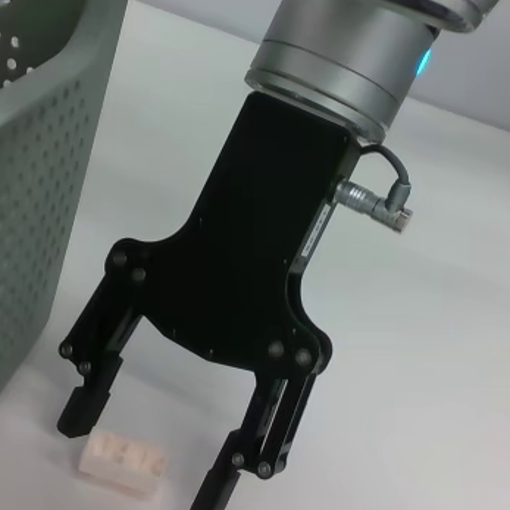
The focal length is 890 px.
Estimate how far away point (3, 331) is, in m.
0.32
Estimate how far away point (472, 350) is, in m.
0.49
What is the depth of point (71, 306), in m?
0.43
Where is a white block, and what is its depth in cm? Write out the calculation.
Position in the image: (119, 462)
Endpoints: (83, 448), (160, 477)
Apparent span = √((160 − 83)² + (477 − 448)²) = 82 px
Physical span ≈ 3.2 cm
Depth = focal length × physical span ÷ apparent span = 890 × 3.2 ÷ 82 = 34.7 cm
